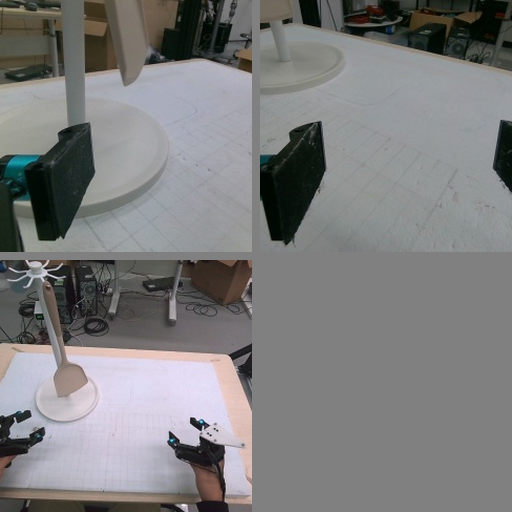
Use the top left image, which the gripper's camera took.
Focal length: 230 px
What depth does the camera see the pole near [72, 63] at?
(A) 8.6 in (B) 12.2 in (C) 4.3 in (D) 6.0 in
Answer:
(A)
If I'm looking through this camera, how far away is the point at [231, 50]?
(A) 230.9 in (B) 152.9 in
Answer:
(B)
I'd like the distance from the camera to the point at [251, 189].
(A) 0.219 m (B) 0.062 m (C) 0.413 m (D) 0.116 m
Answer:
(A)
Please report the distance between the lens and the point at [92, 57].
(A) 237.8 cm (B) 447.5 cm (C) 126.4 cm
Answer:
(A)
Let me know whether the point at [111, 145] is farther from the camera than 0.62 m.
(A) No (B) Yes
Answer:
(A)
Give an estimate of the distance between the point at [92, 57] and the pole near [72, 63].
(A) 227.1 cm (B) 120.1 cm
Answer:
(A)
